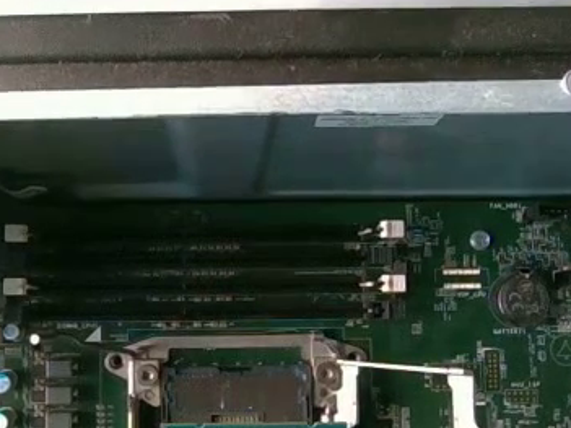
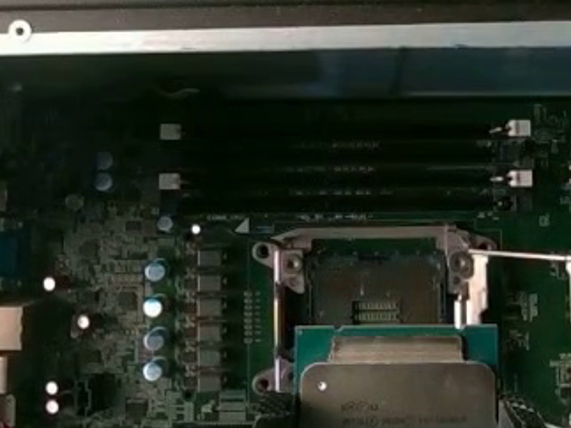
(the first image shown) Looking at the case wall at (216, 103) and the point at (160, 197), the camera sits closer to the case wall at (216, 103).
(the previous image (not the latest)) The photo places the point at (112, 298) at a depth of 24.9 cm.
